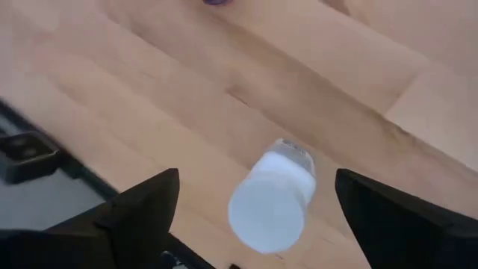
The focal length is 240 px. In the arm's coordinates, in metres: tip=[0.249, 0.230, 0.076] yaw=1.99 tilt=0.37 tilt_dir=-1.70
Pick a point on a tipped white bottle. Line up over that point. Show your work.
Tipped white bottle: pixel (270, 197)
Spot straight below the gripper: (272, 161)
Offset right in the image: about 0.004 m
Offset up in the image: about -0.013 m
Image right, in the arm's axes = (cos(yaw), sin(yaw)) = (cos(1.99), sin(1.99)) = (-0.407, 0.913)
Image up, in the arm's axes = (-sin(yaw), cos(yaw)) = (-0.913, -0.407)
Move = offset right * image right + offset up * image up = 0.004 * (-0.407, 0.913) + (-0.013) * (-0.913, -0.407) = (0.010, 0.009) m
Target = tip + move = (0.249, 0.230) + (0.010, 0.009) = (0.259, 0.239) m
Length of the move = sqrt(0.010^2 + 0.009^2) = 0.013 m
Lined up before moving (within 0.02 m)? 0.013 < 0.02, so yes
